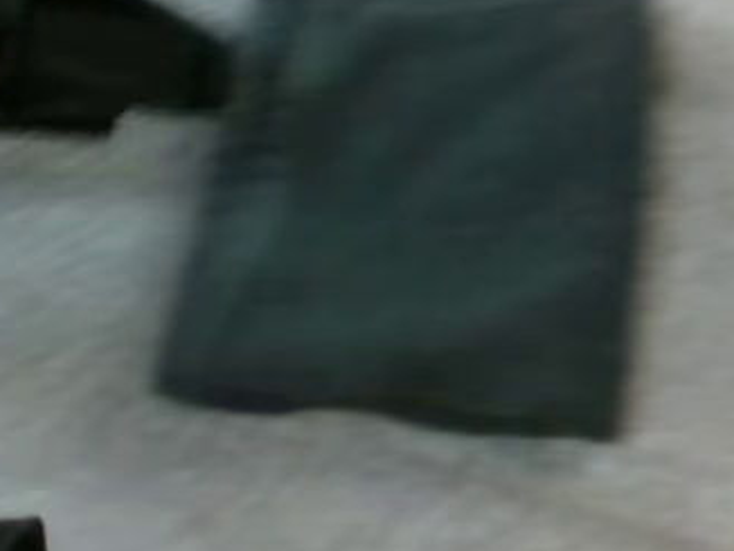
[request] distance from pixel [23, 55] to pixel [620, 520] (inches)?
[reply] 8.1in.
[request] Give me the range from the camera to pixel [316, 149]. In inches, please.
[reply] 17.6in.
[request] So how far is pixel [28, 61] from pixel [440, 302] (inches)?
[reply] 5.6in.
[request] Depth of pixel [23, 55] from the viewer (inches)?
[reply] 13.4in.
[request] Which is closest to the camera between pixel [505, 475] and pixel [28, 61]?
[reply] Pixel [28, 61].
